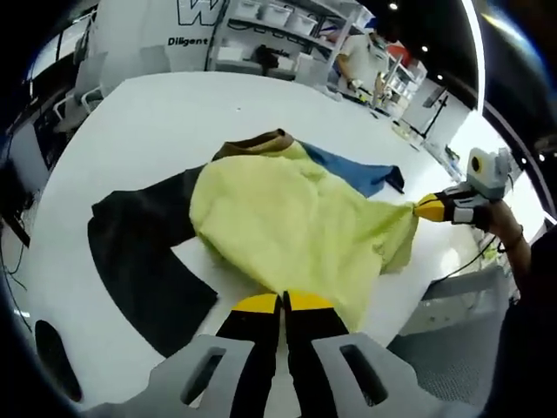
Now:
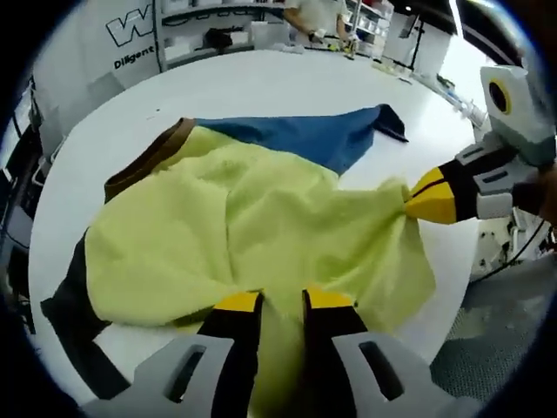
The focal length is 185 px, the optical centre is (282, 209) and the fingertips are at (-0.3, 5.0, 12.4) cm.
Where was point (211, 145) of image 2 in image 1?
[299, 156]
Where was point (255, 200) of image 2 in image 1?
[328, 195]
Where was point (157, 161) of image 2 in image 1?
[266, 150]
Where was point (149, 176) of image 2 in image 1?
[259, 156]
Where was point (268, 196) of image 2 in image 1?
[337, 195]
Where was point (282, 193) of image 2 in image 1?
[343, 196]
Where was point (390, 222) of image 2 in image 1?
[403, 215]
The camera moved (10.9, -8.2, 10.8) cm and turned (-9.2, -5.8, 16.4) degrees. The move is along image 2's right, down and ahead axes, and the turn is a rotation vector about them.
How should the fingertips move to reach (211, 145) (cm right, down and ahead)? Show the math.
Same point in image 1: (299, 156)
Lens distortion: too large to triangulate
Estimated depth ≈ 19.9 cm
Right of the camera ≈ -8.4 cm
Down from the camera ≈ -7.6 cm
Offset = (right, down, depth) − fingertips = (-8.4, -7.6, 19.9) − (-0.3, 5.0, 12.4) = (-8.1, -12.6, 7.5) cm
Between the fingers? no
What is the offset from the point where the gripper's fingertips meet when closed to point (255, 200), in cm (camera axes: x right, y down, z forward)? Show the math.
Same point in image 1: (328, 195)
Lens distortion: small
Without the rotation = (328, 195) rotated by (9.2, 5.8, -16.4) degrees = (339, 148)
Shift in x = 339 − 255 = 84 px
Pixels from centre = 339 − 282 = 57 px
Depth = (focal length × move right − pixels from centre × move ahead) / shift = (185 × 10.9 − 57 × 10.8) / 84 = (2016.5 − 615.6) / 84 = 1400.9 / 84 = 16.7 cm
Right of the camera = (x − centre x) × depth / focal length = (255 − 282) × 16.7 / 185 = -2.4 cm
Down from the camera = (y − centre y) × depth / focal length = (200 − 209) × 16.7 / 185 = -0.8 cm
Offset = (right, down, depth) − fingertips = (-2.4, -0.8, 16.7) − (-0.3, 5.0, 12.4) = (-2.1, -5.8, 4.3) cm
Between the fingers? no
